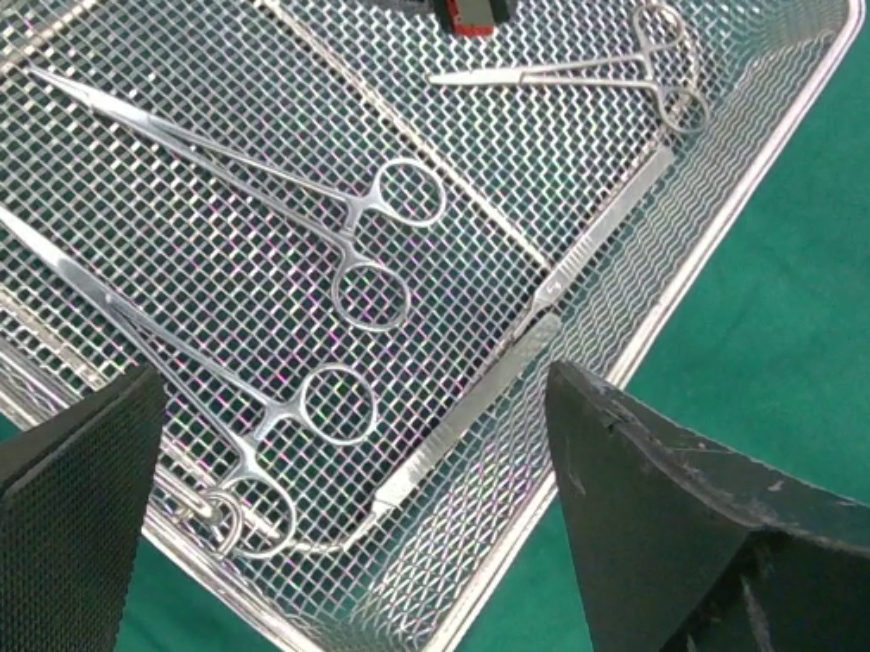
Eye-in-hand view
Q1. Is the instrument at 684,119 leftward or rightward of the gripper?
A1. Right.

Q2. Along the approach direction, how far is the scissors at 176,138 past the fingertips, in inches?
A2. Approx. 5.5in.

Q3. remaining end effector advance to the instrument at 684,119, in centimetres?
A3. Approx. 20.5cm.

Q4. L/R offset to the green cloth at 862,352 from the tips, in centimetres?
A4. 24.4cm to the right.

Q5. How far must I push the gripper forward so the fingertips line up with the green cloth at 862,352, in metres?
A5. Approx. 0.123m.

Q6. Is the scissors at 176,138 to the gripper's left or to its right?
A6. Left.

